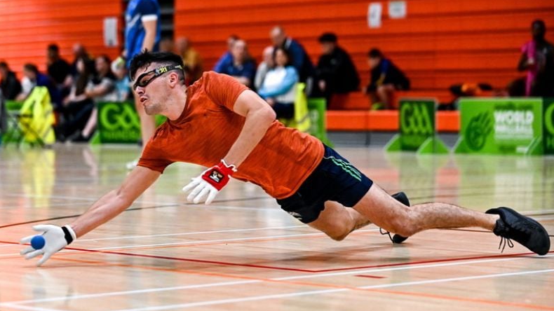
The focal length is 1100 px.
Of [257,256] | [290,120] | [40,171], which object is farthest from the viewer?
[290,120]

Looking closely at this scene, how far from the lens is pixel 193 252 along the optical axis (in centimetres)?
569

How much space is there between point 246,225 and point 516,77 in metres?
12.0

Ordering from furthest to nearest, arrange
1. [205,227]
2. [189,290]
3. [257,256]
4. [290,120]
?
[290,120] > [205,227] > [257,256] > [189,290]

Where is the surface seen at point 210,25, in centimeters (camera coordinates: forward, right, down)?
(2303, -139, -273)

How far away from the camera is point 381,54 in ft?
61.9

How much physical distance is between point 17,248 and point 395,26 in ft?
48.5

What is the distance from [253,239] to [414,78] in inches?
538

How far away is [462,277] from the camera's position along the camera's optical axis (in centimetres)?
469

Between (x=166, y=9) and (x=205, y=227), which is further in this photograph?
(x=166, y=9)

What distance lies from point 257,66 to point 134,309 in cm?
1734

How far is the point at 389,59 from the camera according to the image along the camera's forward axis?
19.4 m

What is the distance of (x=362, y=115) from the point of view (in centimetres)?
1859

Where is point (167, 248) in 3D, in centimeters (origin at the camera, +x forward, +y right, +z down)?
(587, -59, 50)

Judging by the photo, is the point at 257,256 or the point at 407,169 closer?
the point at 257,256

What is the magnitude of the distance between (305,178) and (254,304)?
1426 millimetres

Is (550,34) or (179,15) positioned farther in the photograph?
(179,15)

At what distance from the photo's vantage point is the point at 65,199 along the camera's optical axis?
8976mm

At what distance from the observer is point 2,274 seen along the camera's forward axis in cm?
481

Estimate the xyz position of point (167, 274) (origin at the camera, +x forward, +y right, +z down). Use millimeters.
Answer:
(4828, -480, 527)

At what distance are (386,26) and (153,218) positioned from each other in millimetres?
13103

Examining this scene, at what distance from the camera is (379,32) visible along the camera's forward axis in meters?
20.1

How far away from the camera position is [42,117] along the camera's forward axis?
1958cm
